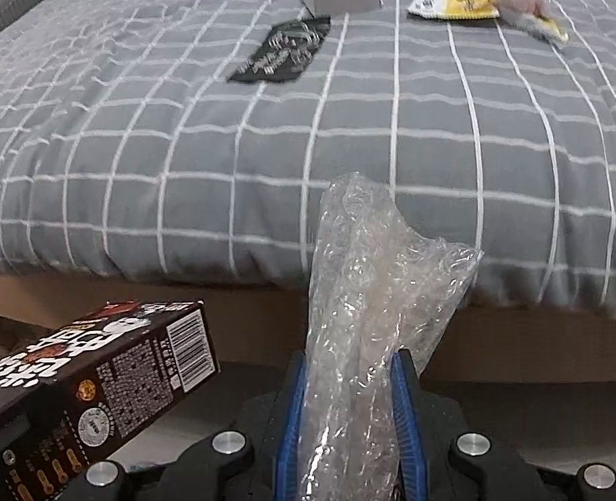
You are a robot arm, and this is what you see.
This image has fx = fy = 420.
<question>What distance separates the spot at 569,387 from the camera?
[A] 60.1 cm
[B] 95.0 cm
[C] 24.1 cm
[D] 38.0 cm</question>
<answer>[A] 60.1 cm</answer>
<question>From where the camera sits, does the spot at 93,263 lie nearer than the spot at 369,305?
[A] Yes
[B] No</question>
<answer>[B] No</answer>
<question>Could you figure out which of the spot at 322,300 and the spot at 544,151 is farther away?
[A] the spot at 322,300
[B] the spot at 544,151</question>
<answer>[B] the spot at 544,151</answer>
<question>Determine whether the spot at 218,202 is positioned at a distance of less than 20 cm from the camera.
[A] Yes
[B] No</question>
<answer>[B] No</answer>
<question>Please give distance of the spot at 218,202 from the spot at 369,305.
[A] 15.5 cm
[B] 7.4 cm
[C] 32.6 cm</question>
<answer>[A] 15.5 cm</answer>
